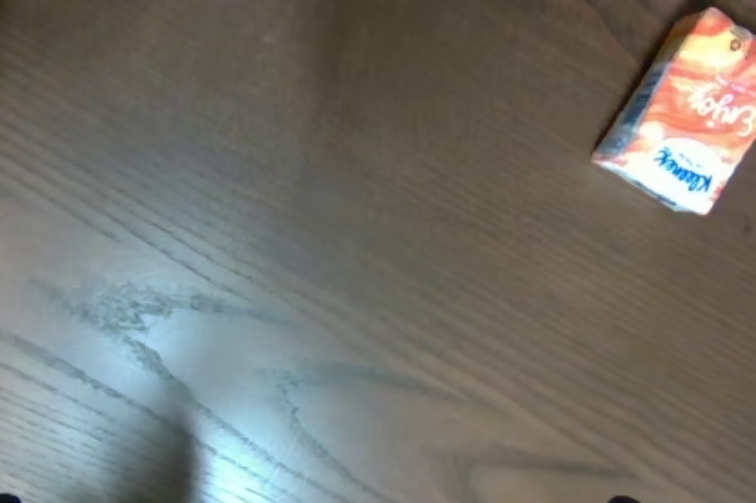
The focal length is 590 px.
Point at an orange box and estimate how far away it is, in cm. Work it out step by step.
Position in the image: (715, 84)
Edge pixels: (643, 78), (749, 145)
Span in the image = sqrt((749 - 643)^2 + (145 - 78)^2) = 125 px
True span ≈ 5.4 cm
Depth = focal length * true span / span in the image = 590 * 5.4 / 125 = 25.5 cm
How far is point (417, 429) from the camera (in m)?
0.328
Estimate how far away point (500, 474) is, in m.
0.338
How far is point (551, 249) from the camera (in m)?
0.302
